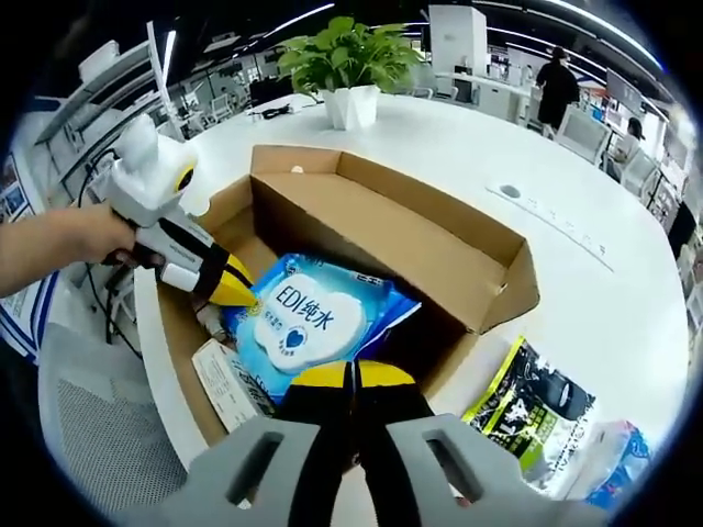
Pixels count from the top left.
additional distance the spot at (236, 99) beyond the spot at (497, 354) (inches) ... 165.6
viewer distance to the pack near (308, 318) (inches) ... 6.3
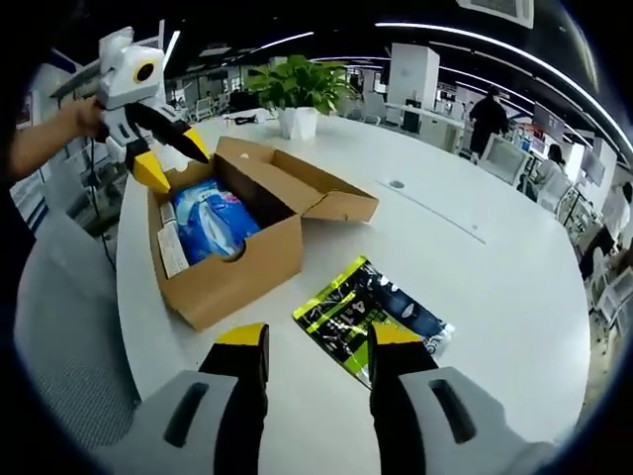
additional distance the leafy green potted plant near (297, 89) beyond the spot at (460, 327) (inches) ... 14.3
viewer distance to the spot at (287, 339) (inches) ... 7.9
